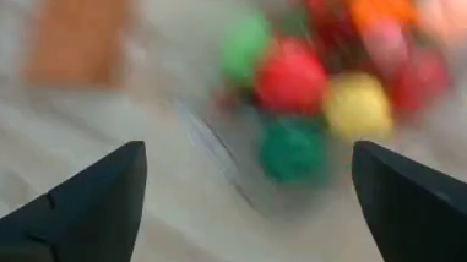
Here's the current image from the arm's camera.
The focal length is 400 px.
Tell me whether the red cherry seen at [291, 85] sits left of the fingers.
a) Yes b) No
b
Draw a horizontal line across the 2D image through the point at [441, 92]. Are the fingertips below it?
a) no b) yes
b
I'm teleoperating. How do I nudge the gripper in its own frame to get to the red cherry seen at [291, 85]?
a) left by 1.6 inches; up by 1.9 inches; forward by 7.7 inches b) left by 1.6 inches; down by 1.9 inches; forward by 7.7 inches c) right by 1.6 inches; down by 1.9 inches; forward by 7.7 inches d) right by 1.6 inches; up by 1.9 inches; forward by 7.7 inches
c
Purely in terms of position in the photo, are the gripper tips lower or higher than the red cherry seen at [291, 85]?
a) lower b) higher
a
